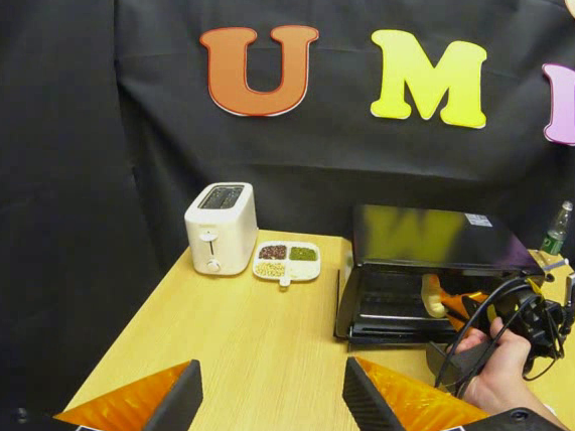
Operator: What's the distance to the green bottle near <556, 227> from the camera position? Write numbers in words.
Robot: Twenty-three inches.
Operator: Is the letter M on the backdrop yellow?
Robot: Yes, the letter M is yellow.
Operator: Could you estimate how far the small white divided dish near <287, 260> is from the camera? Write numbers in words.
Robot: Twenty-seven inches.
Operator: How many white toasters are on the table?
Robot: There is one white toaster on the table.
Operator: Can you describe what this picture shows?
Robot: A hand-held gripper is putting a pale, curved item into a black oven on a wooden table, with a white toaster and a divided dish nearby and colourful letters on the black backdrop.
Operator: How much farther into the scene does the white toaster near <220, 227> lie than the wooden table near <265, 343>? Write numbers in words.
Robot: Four inches.
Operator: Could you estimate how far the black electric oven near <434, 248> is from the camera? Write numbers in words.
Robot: Eighteen inches.
